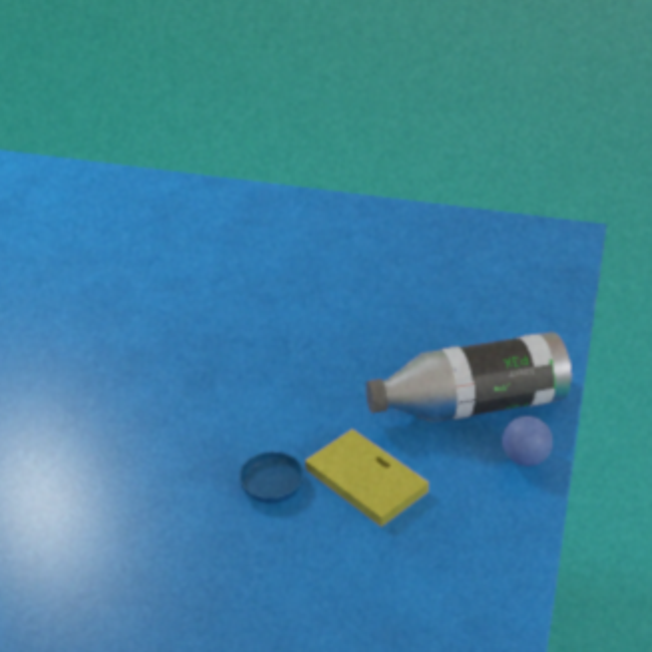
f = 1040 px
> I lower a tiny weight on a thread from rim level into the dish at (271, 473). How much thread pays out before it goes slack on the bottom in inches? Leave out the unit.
0.4
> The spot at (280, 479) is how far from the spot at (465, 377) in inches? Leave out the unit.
7.4
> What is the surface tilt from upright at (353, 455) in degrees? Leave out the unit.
90
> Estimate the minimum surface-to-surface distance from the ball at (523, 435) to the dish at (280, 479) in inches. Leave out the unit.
6.9
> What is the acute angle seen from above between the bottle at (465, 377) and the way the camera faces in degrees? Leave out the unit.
78
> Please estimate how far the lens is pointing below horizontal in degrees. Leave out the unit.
38
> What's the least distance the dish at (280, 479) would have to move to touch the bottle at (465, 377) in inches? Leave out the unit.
3.3
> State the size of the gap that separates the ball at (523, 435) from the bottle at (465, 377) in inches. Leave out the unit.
1.0
